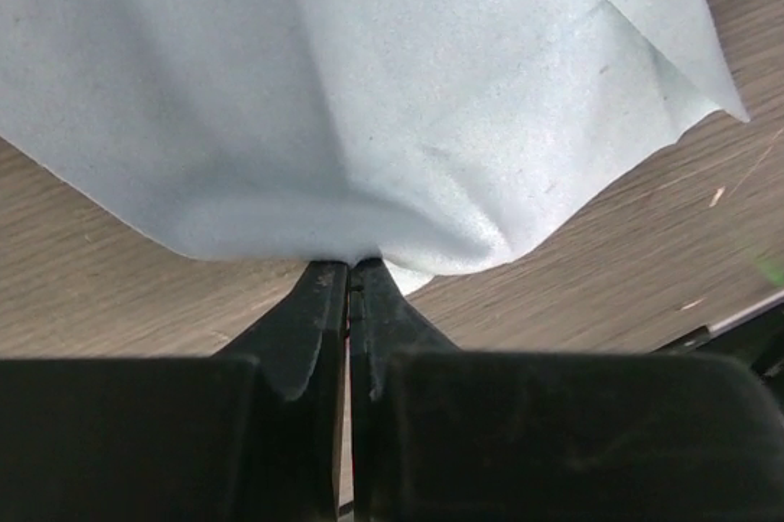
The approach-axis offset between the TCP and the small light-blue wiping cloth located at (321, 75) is 0.007 metres.
